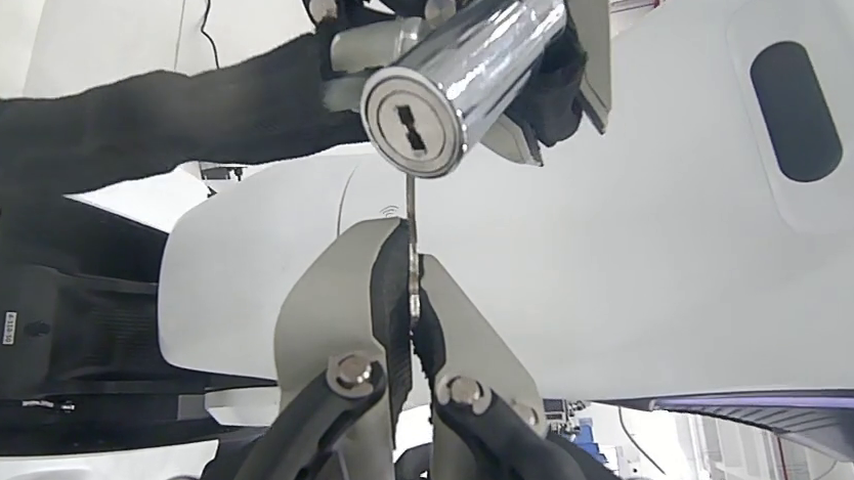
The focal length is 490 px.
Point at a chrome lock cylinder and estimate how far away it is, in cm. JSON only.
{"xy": [475, 67], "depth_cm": 7.7}
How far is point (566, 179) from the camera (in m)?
0.28
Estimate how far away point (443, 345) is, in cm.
10.0
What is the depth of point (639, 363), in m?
0.26
